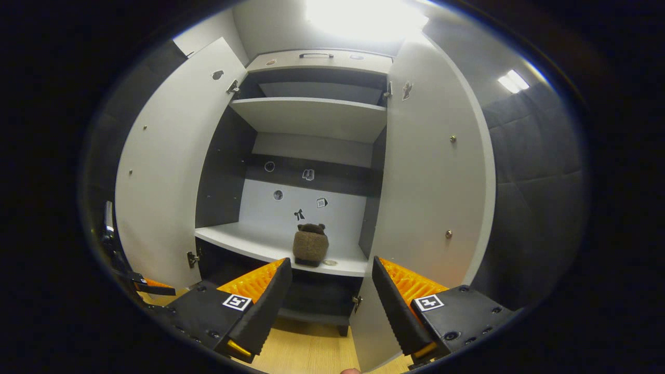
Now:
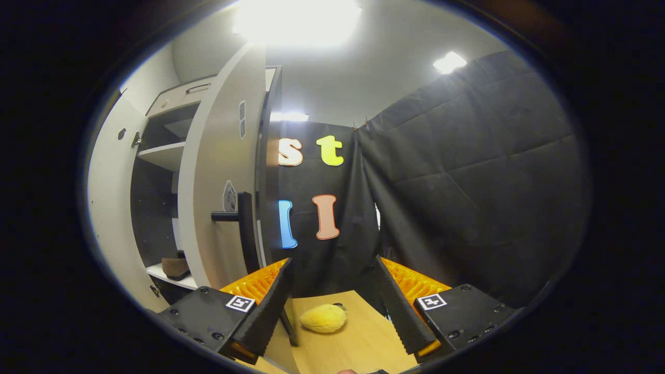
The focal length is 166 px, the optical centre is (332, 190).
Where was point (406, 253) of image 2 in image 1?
hidden
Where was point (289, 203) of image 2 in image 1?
hidden
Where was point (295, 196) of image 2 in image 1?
hidden
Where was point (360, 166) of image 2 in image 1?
hidden
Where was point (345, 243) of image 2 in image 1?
hidden
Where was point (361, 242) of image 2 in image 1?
hidden
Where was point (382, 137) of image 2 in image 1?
hidden
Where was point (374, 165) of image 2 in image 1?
hidden
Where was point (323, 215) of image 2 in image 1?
hidden
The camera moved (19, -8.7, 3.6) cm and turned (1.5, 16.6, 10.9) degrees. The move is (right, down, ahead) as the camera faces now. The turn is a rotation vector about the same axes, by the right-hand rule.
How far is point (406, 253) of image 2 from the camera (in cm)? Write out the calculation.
Same point in image 1: hidden, so can't triangulate
Depth by eye ~ 77.8 cm
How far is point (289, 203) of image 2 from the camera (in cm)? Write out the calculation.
Same point in image 1: hidden, so can't triangulate
Depth by eye ~ 85.6 cm
